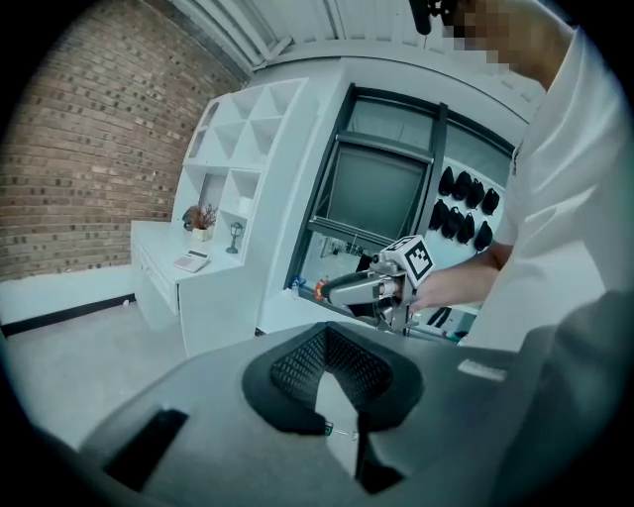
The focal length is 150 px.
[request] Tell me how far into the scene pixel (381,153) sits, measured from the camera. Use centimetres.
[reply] 115.3
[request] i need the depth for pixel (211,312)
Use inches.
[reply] 24.3
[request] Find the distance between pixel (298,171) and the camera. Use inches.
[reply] 38.1
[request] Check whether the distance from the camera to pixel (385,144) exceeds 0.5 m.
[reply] yes
